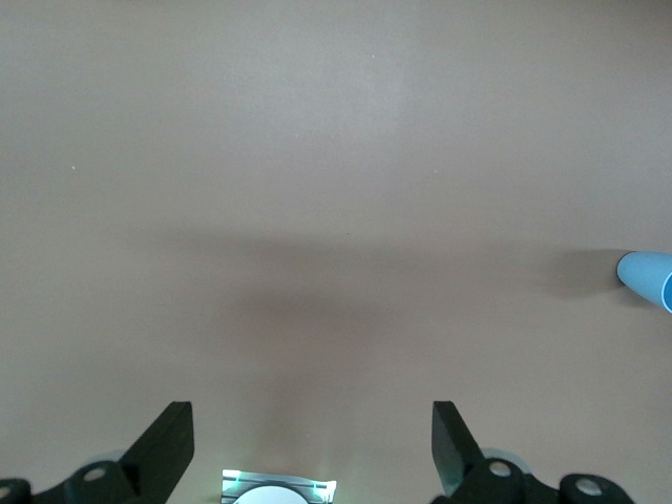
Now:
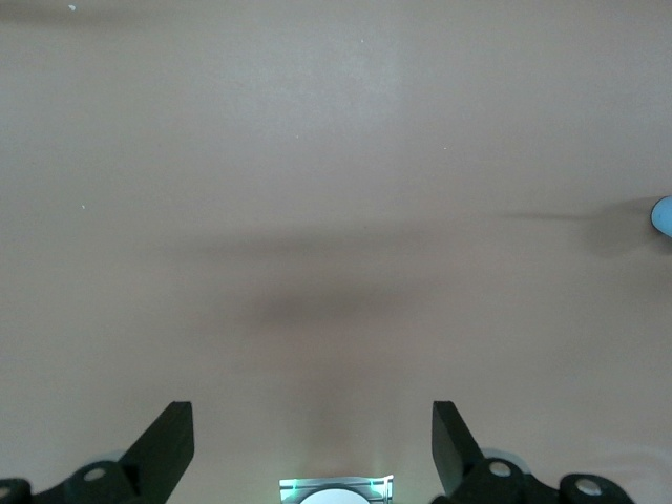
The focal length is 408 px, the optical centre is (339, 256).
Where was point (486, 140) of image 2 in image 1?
[475, 170]
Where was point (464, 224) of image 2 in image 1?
[442, 246]
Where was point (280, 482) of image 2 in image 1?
[224, 472]
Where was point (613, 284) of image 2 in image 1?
[573, 325]
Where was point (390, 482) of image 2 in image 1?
[332, 487]
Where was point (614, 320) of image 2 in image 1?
[569, 361]
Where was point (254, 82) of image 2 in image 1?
[263, 76]
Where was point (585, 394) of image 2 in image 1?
[532, 427]
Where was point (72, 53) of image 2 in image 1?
[90, 15]
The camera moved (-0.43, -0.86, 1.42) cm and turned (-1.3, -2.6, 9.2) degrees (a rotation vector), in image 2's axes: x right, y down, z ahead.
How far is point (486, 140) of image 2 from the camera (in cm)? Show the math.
In image 1: (475, 170)
Lens distortion: small
Without the rotation = (475, 170) rotated by (1.3, 2.6, -9.2) degrees = (480, 136)
Shift in x = 480 - 486 = -6 px, too small to triangulate
Depth by eye ≈ 55.0 cm
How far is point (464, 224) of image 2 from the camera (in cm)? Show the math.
In image 1: (442, 246)
Lens distortion: small
Without the rotation = (442, 246) rotated by (1.3, 2.6, -9.2) degrees = (458, 219)
Shift in x = 458 - 464 = -6 px, too small to triangulate
Depth by eye ≈ 58.4 cm
